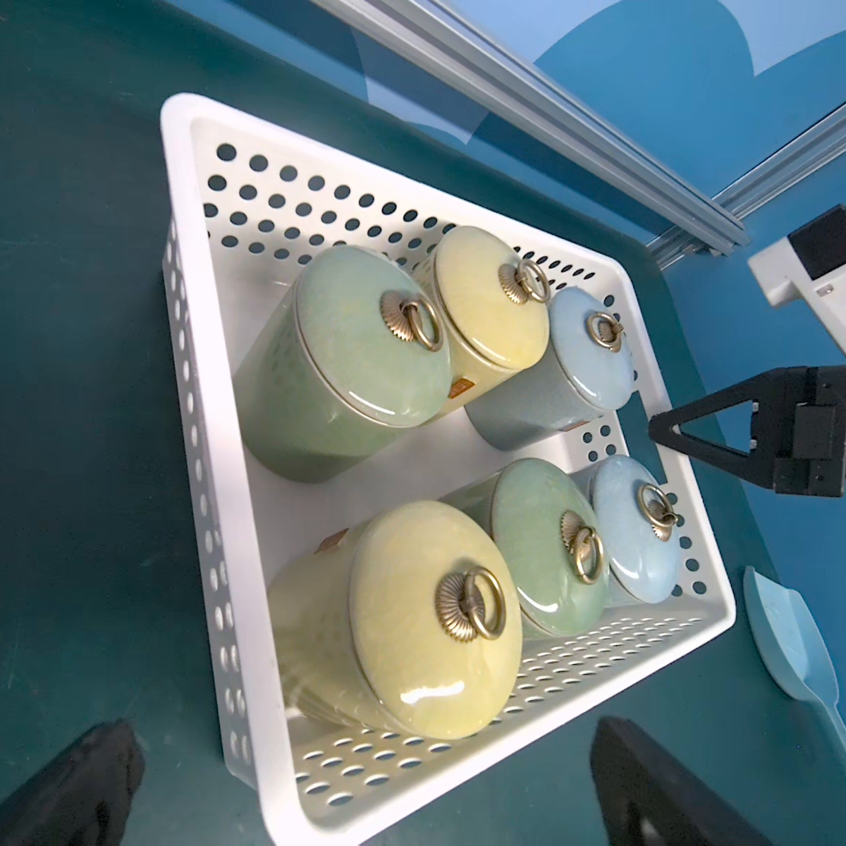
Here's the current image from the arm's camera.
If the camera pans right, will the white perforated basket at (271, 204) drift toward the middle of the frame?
No.

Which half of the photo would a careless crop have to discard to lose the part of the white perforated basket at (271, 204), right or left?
Left.

